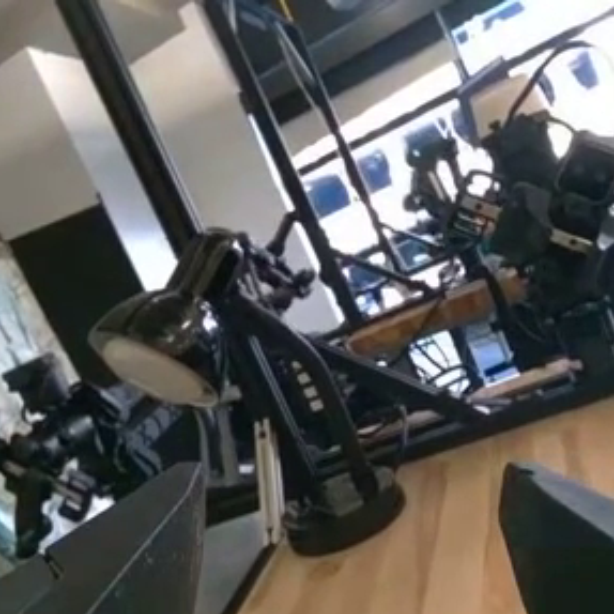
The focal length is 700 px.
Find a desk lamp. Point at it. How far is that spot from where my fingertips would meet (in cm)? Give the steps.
Where the fingertips would meet: pixel (371, 502), depth ~ 10.9 cm
Desk lamp: pixel (185, 330), depth ~ 62.9 cm
Forward = object depth - fingertip depth = 62.9 - 10.9 = 52.0 cm
Right of the fingertips ~ -11.6 cm
Down from the fingertips ~ -6.6 cm
Straight-line distance = sqrt(forward**2 + right**2 + down**2) = sqrt(52.0**2 + (-11.6)**2 + (-6.6)**2) = 53.7 cm
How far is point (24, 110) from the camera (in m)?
3.694
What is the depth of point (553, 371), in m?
0.799
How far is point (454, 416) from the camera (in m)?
0.795
